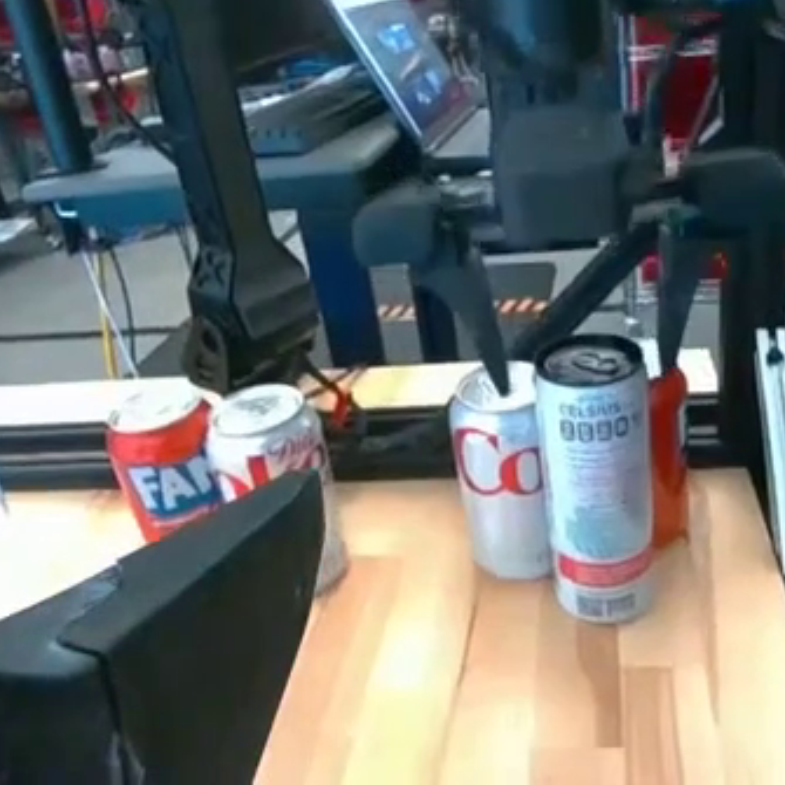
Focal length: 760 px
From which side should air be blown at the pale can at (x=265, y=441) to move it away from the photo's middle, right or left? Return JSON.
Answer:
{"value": "right"}
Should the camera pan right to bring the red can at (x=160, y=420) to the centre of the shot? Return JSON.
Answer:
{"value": "no"}
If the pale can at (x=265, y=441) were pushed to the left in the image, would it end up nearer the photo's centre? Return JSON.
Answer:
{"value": "no"}
